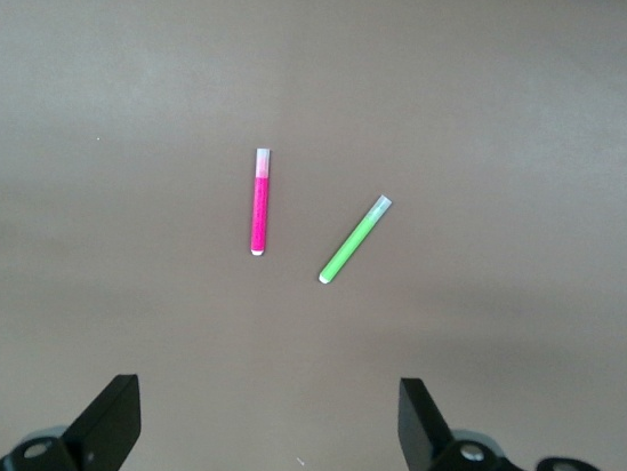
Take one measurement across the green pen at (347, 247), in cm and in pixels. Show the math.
Physical span ≈ 13.3 cm
Edge pixels: (321, 282), (387, 198)
Apparent span = √((387 - 321)² + (282 - 198)²) = 107 px
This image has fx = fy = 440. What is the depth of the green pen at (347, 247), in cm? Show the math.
Distance from the camera = focal length × physical span / apparent span = 440 × 13.3 / 107 = 54.7 cm
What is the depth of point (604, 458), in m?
0.588
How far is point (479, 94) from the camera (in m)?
0.529
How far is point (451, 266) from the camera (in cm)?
56.0
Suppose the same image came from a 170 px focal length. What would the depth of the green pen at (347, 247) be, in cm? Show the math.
Distance from the camera = focal length × physical span / apparent span = 170 × 13.3 / 107 = 21.1 cm
